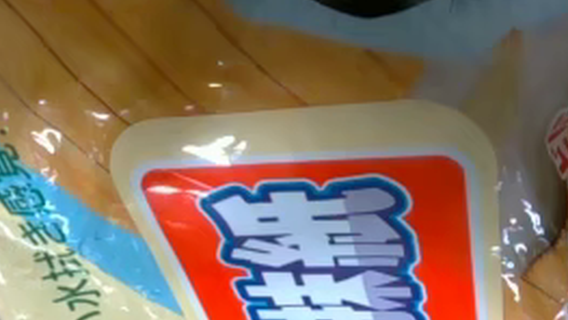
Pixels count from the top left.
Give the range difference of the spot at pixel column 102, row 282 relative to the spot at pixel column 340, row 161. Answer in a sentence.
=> Along the viewing axis, the spot at pixel column 102, row 282 lies beyond the spot at pixel column 340, row 161 by 0.026 meters.
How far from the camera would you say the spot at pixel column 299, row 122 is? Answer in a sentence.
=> Measured from the camera, the spot at pixel column 299, row 122 is 0.084 meters away.
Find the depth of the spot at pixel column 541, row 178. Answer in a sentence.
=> The camera depth at the spot at pixel column 541, row 178 is 0.086 meters.
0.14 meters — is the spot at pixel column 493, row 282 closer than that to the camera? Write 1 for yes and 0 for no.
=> 1
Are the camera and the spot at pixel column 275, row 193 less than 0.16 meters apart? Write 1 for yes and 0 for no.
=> 1
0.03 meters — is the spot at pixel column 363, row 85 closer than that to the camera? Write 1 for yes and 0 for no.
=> 0
